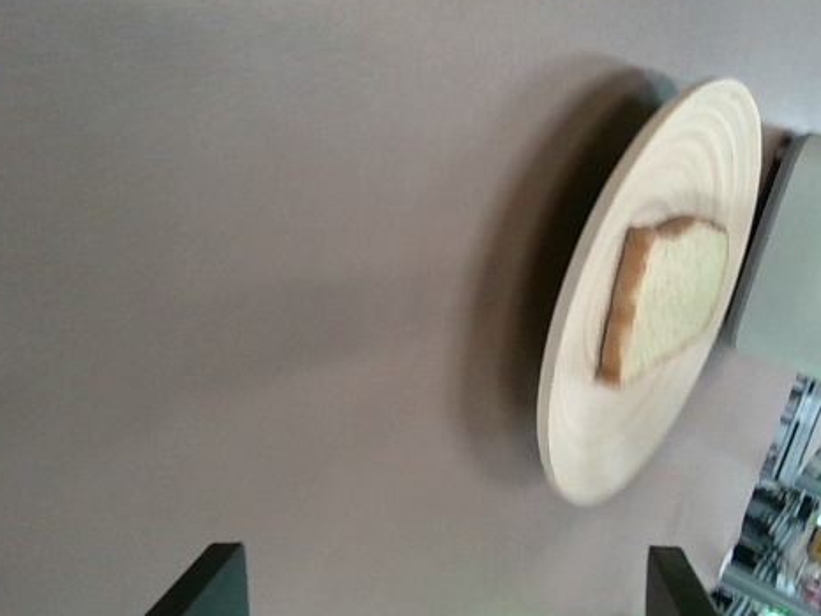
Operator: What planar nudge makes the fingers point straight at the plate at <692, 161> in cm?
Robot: 15.0 centimeters right, 14.9 centimeters up.
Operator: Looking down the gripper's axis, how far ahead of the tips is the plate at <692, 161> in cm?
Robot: 32.1 centimeters.
